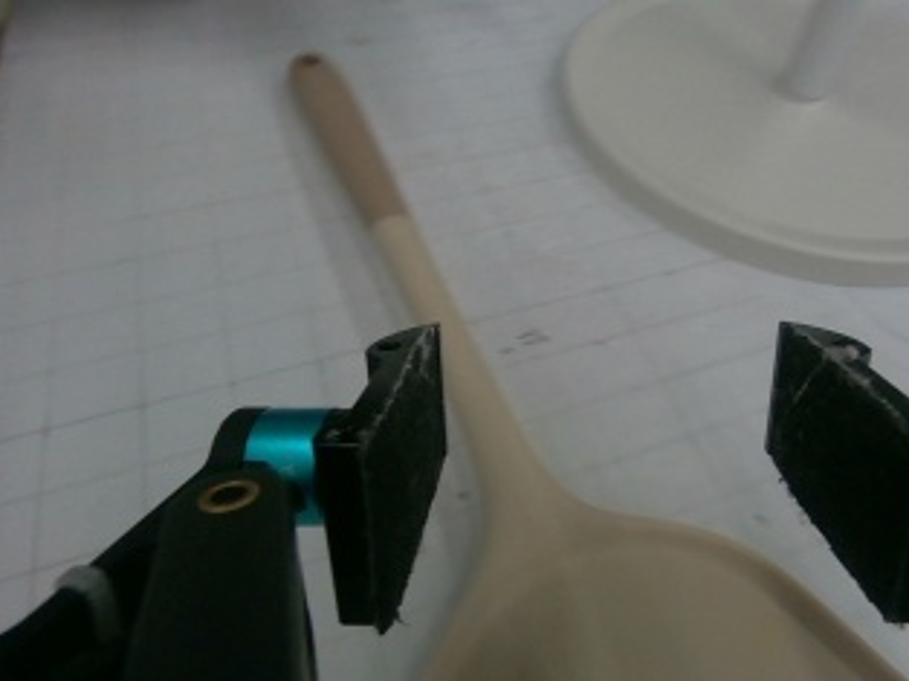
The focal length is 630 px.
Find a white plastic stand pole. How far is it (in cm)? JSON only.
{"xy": [826, 36], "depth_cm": 24.9}
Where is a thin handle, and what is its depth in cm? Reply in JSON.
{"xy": [516, 482], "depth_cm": 16.8}
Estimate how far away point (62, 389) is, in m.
0.174
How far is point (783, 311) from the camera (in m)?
0.212
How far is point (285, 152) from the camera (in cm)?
24.3
